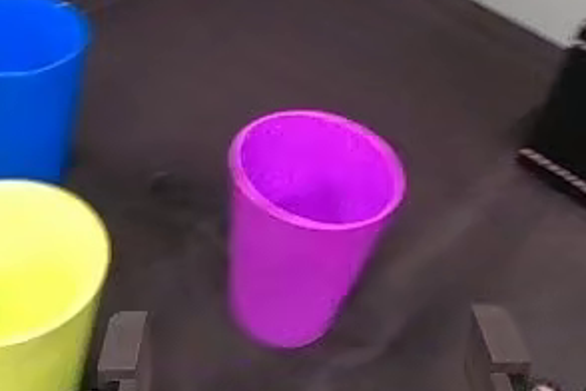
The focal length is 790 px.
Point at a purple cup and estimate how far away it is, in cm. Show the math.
Position in the image: (319, 182)
Endpoints: (316, 110), (316, 340)
Size in pixels = 340 - 110 = 230 px
Real size ≈ 9.3 cm
Depth = focal length × real size / size in pixels = 790 × 9.3 / 230 = 31.9 cm
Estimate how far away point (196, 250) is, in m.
0.356
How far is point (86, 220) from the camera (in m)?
0.254
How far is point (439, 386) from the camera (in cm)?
31.8
